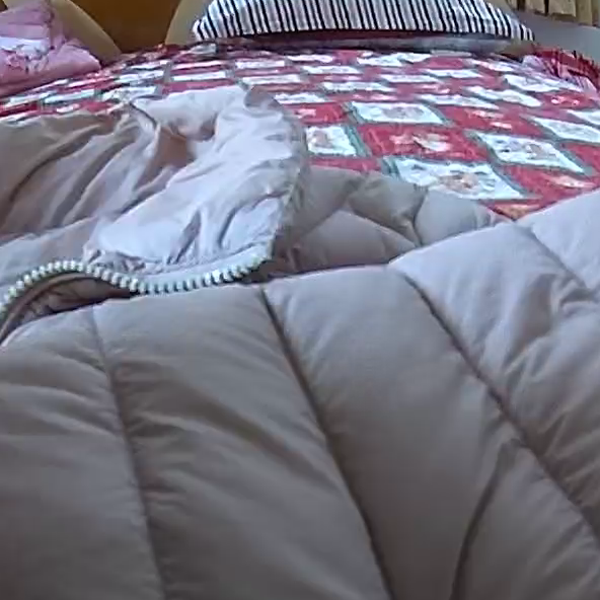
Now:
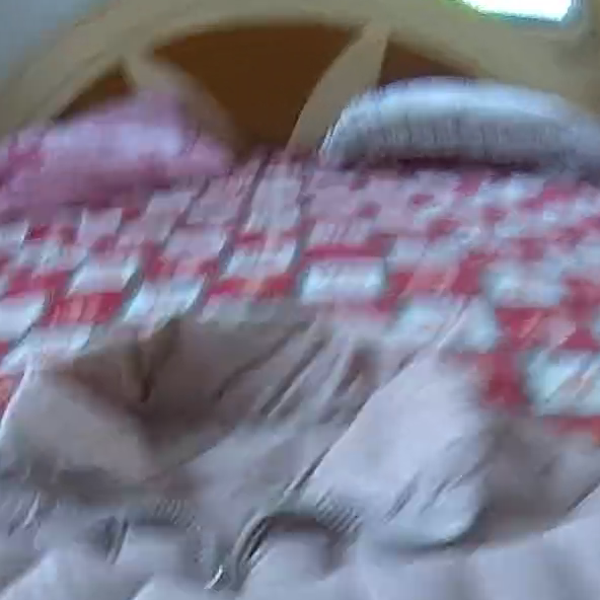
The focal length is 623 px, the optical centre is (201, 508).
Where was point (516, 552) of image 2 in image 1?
[350, 272]
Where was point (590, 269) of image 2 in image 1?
[475, 105]
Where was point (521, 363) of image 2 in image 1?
[388, 162]
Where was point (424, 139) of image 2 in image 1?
[301, 18]
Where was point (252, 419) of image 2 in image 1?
[44, 227]
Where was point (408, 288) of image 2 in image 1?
hidden
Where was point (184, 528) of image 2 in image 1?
out of view
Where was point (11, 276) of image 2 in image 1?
out of view
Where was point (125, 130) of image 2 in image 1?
out of view
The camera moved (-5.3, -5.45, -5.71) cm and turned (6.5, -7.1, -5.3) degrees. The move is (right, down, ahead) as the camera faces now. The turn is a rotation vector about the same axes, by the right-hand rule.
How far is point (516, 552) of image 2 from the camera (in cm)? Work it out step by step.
Same point in image 1: (350, 272)
Lens distortion: too large to triangulate
Depth by eye ≈ 20.3 cm
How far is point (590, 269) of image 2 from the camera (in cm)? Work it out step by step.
Same point in image 1: (475, 105)
Lens distortion: too large to triangulate
Depth by eye ≈ 51.7 cm
